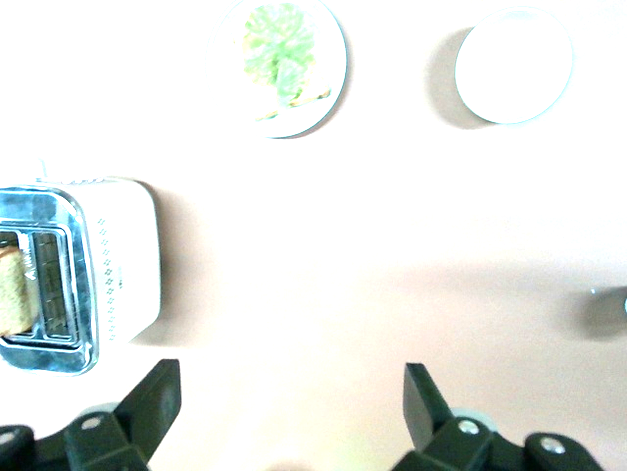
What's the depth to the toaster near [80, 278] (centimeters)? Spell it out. forty-six centimetres
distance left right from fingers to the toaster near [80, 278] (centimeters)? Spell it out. left: twenty-eight centimetres
